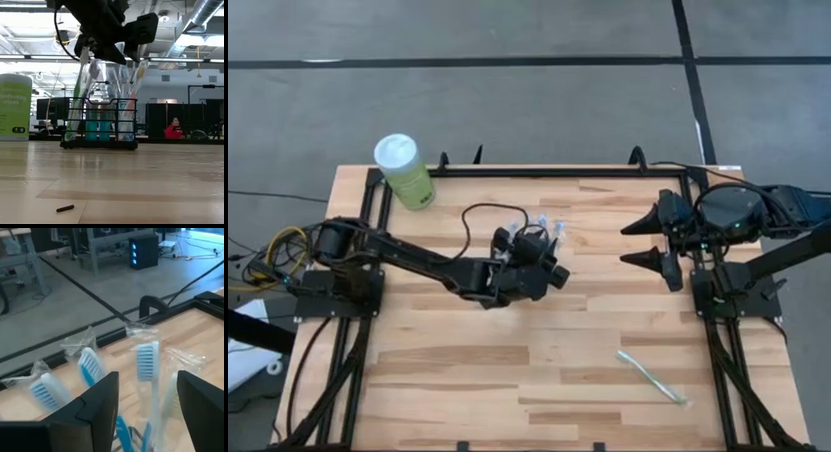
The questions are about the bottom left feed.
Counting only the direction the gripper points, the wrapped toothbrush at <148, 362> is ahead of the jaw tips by 0.04 meters.
